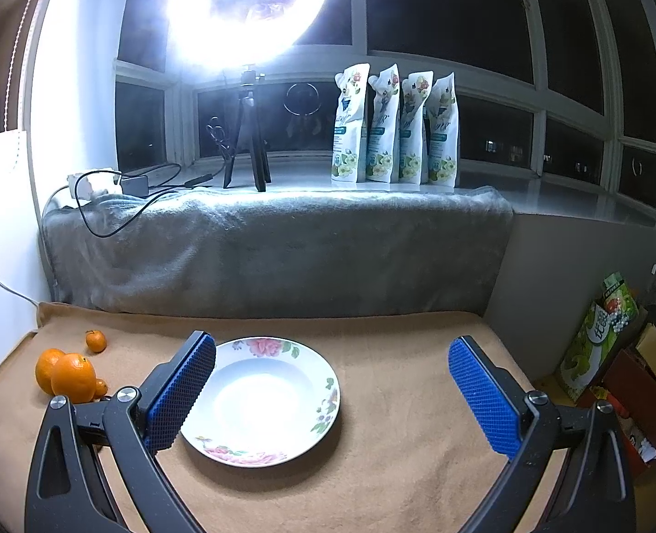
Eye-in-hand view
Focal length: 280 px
the point at (184, 428) observed depth = 216 millimeters.
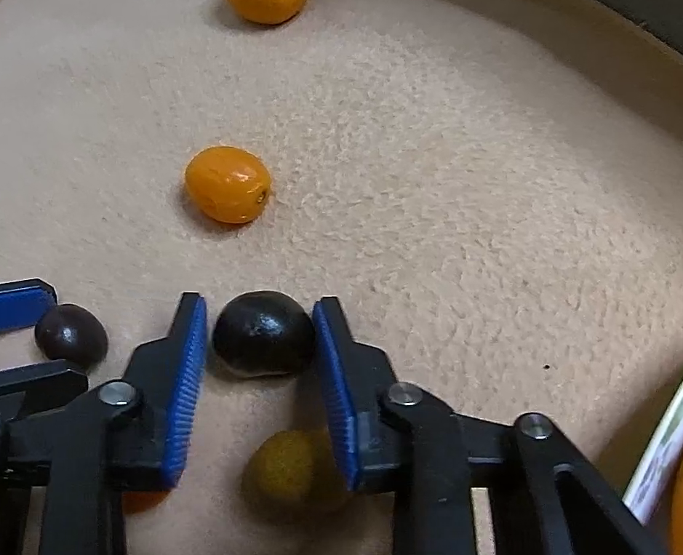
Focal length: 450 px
the point at (478, 369) observed depth = 124 millimeters.
